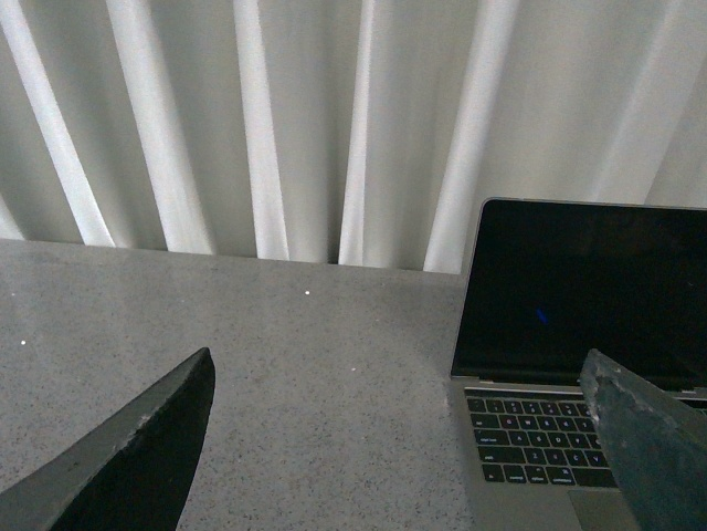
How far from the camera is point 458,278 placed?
2.153ft

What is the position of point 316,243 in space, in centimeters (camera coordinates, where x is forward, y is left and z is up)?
(66.2, 5.6, 4.2)

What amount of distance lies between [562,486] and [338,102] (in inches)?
19.15

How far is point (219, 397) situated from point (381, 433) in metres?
0.167

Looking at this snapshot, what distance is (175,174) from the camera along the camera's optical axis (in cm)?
60.7

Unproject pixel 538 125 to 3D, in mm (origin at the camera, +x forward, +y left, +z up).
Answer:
(559, -236, 187)

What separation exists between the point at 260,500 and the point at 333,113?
449mm

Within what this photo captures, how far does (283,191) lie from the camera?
596mm

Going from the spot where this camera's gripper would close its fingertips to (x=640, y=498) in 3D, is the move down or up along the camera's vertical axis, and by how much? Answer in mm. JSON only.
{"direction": "down", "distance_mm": 21}

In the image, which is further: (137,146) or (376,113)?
(137,146)

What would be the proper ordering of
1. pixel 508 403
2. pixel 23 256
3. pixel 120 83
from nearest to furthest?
pixel 508 403 → pixel 120 83 → pixel 23 256

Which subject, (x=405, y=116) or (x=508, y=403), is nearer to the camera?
(x=508, y=403)

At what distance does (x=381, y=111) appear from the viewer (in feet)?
1.738

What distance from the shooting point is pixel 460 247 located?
636 mm

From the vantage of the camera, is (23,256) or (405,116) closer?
(405,116)

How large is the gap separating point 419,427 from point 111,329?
15.01 inches

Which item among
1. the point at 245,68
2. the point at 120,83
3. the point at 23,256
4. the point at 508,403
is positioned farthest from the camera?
the point at 23,256

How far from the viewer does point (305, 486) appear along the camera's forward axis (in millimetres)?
366

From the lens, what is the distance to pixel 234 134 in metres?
0.601

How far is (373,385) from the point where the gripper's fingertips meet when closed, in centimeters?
37.8

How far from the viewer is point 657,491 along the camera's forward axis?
0.078 metres

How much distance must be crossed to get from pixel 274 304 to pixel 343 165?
0.215 meters

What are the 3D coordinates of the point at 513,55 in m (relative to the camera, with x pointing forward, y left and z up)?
(0.492, -0.179, 0.243)

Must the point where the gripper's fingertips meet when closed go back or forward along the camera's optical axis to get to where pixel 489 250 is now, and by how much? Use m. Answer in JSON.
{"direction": "forward", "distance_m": 0.293}

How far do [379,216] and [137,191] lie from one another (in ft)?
1.257

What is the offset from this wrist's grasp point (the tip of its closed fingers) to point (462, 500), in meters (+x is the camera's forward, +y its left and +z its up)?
(0.258, -0.080, -0.166)

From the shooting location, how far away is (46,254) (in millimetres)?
669
